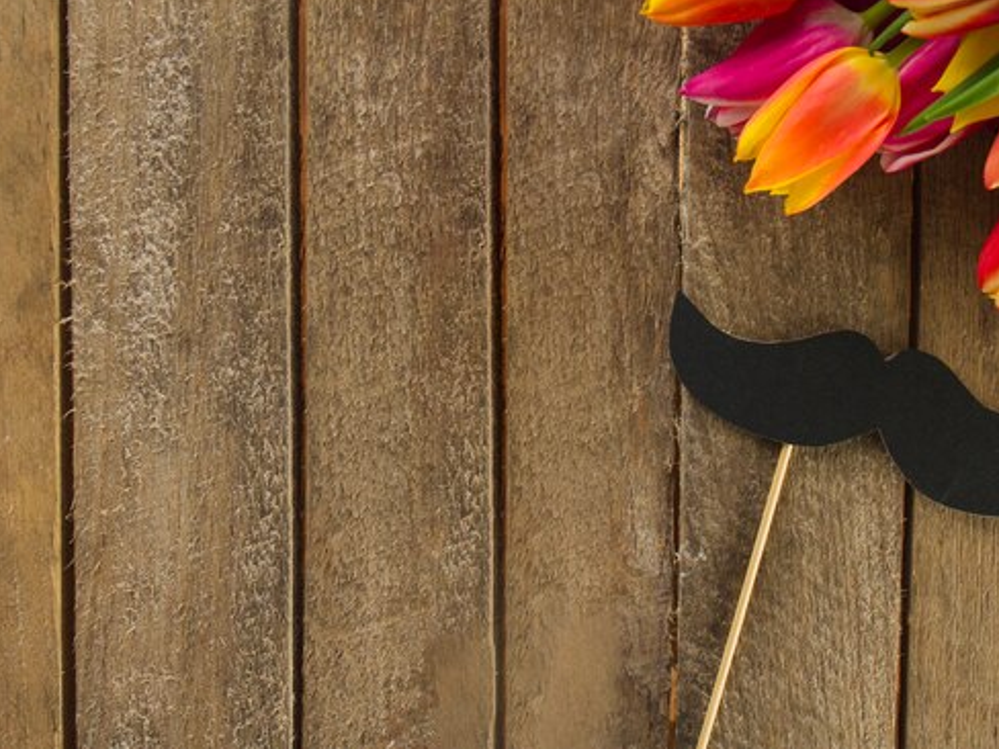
Let me know the depth of the mustache photo booth prop at (885, 406). Roughly is fine.
Answer: approximately 67 centimetres
What's the depth of the tulip at (772, 58) in this frame? Roughly is fine.
Answer: approximately 61 centimetres
Point (950, 428) — depth? Roughly is fine.
Answer: approximately 66 centimetres
In this picture, how far from the camera is point (471, 205)? Roughly is fine.
Answer: approximately 68 centimetres
